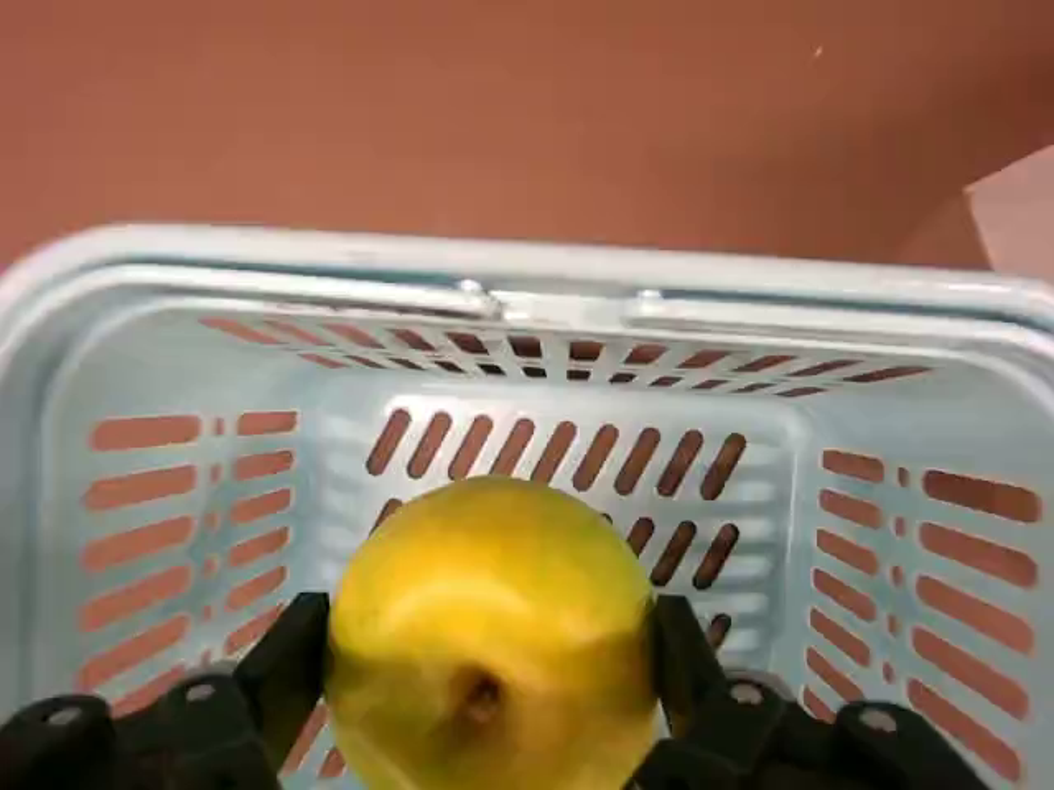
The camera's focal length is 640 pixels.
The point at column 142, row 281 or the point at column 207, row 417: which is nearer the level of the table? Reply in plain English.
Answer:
The point at column 207, row 417 is lower.
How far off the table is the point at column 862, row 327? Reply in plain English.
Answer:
It's 18 cm up.
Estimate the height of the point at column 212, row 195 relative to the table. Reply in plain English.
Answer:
It's 0 cm up.
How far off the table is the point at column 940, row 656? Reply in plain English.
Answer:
It's 11 cm up.
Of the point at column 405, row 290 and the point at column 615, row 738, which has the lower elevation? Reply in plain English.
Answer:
The point at column 405, row 290 is lower.
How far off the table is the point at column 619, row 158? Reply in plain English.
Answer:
Its height is 0 cm.
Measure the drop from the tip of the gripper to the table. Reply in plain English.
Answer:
I'd estimate 18 cm.
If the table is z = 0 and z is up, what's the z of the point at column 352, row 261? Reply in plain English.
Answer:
Its height is 18 cm.
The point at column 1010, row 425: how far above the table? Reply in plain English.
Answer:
Its height is 14 cm.
